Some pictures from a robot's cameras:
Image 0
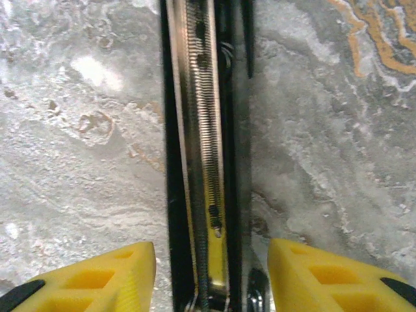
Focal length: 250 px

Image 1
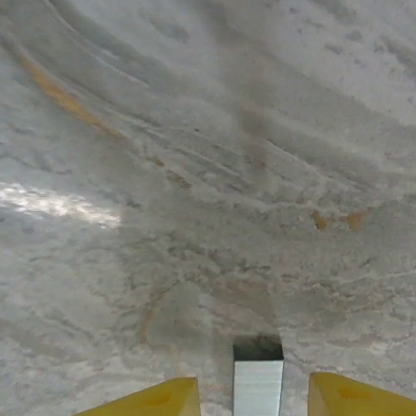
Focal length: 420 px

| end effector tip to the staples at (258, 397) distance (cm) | 2 |
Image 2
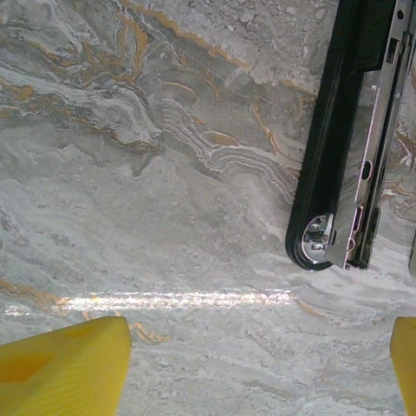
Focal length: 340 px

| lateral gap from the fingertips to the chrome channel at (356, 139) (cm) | right: 5 |
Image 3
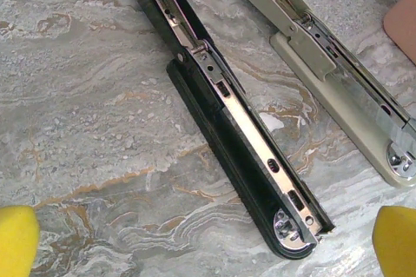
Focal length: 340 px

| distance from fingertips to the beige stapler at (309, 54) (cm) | 19 |
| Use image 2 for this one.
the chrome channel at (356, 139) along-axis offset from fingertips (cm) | 9 |
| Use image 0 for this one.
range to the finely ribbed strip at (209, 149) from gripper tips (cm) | 4 |
